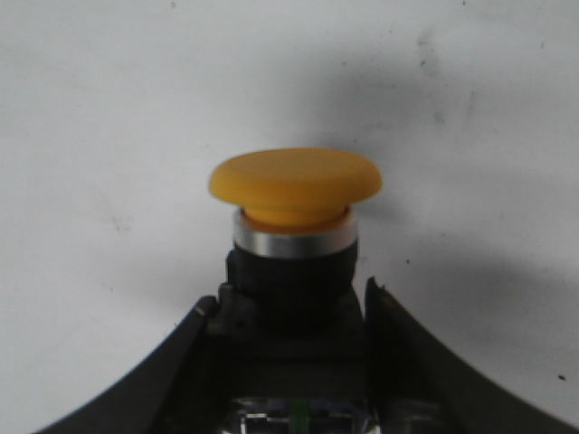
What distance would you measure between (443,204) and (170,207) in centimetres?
10.7

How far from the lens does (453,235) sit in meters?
0.170

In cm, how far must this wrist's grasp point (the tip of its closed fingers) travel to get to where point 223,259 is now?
7.2

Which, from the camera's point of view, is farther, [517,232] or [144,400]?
[517,232]

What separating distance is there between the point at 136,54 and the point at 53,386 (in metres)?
0.152

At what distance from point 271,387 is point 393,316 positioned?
1.22 inches

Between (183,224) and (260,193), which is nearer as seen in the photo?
(260,193)

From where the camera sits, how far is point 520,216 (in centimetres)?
16.6

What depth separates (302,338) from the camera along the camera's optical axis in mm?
98

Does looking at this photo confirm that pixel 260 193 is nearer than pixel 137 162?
Yes

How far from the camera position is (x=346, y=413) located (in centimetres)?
10.3

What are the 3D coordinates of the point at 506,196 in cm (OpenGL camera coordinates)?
(8.1, 0.4, -16.5)

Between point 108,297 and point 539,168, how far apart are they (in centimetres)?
17.8

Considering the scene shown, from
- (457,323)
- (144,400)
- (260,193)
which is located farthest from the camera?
(457,323)

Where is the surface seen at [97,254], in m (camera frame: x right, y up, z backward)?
(-0.079, -0.020, -0.188)

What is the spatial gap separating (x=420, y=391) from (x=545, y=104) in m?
0.128

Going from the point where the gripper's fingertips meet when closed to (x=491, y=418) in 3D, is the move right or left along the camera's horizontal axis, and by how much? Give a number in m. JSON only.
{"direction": "right", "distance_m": 0.025}

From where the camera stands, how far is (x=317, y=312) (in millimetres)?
99

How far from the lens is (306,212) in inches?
3.73

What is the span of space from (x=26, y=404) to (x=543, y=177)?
241 mm

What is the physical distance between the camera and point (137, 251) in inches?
7.31

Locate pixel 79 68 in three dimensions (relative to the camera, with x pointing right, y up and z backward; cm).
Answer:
(-7.9, 5.3, -17.2)

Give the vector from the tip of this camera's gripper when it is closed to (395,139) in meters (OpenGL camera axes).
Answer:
(0.037, 0.057, -0.049)

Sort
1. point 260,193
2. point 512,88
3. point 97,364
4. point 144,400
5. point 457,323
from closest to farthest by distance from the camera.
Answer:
1. point 144,400
2. point 260,193
3. point 512,88
4. point 457,323
5. point 97,364

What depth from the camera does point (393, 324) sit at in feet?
0.305

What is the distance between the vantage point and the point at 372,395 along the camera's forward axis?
0.344 ft

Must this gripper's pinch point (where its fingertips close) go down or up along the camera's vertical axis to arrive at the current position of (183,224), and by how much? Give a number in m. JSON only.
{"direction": "up", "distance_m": 0.025}
